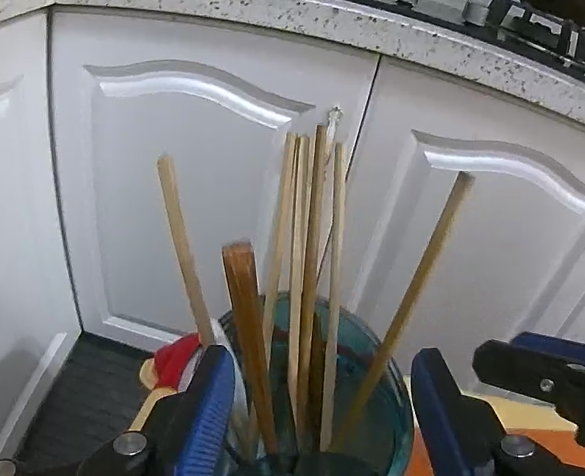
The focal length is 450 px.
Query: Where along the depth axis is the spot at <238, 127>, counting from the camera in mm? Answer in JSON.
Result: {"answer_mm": 571}
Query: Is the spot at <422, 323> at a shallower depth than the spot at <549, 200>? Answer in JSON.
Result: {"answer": false}
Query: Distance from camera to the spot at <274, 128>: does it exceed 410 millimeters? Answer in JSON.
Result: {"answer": true}
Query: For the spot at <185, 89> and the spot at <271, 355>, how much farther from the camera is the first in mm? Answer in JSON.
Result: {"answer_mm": 300}
